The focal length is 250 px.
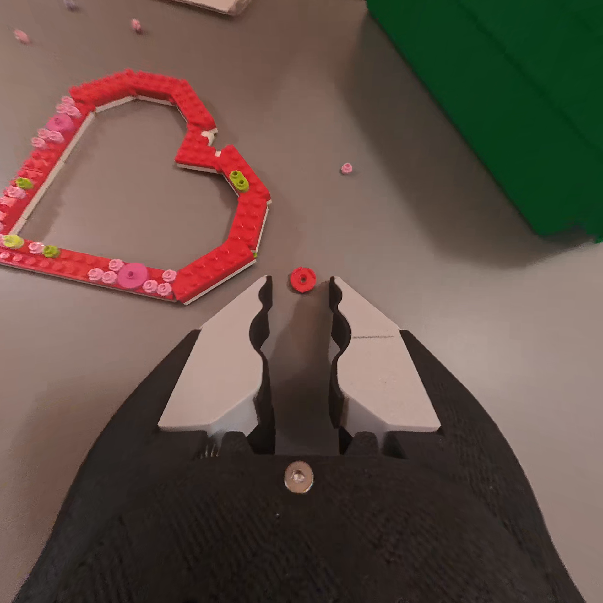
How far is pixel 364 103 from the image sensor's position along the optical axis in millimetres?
204

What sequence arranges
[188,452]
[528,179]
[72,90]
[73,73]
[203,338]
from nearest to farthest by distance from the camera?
[188,452] → [203,338] → [528,179] → [72,90] → [73,73]

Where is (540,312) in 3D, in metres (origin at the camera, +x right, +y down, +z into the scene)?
(0.148, 0.007, 0.156)

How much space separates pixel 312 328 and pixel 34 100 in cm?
27.4

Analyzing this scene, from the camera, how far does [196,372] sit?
77 millimetres

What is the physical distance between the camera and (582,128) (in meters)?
0.126

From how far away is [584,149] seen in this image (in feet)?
0.419

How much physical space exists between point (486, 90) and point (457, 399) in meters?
0.203

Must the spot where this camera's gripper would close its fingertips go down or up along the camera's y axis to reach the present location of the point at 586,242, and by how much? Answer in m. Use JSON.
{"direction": "up", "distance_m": 0.026}

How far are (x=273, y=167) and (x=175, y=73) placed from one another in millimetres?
124

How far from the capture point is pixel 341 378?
0.075 meters

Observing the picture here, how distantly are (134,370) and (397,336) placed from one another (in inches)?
5.40

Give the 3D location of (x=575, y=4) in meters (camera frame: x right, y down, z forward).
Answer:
(0.121, -0.131, 0.112)

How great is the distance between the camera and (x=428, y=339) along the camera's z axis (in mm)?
149

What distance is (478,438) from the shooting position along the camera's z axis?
60 mm

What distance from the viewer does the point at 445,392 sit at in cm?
7.1

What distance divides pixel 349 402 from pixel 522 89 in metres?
0.200

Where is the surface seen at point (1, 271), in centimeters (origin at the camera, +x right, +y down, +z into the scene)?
(-18.1, -1.8, 15.3)

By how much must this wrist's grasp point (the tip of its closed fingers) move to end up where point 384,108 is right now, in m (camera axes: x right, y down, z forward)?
(0.067, -0.141, 0.049)

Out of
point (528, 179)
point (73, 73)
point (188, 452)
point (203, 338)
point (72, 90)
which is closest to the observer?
point (188, 452)

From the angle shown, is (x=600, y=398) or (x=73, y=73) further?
(x=73, y=73)

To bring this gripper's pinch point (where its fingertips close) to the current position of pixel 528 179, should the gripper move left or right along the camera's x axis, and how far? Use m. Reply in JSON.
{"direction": "right", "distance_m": 0.144}

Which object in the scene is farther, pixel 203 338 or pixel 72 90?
pixel 72 90

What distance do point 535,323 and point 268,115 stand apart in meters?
0.235

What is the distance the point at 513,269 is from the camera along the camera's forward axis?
0.539 ft

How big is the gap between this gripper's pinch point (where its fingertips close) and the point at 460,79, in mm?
182

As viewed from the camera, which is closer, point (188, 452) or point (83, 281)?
point (188, 452)
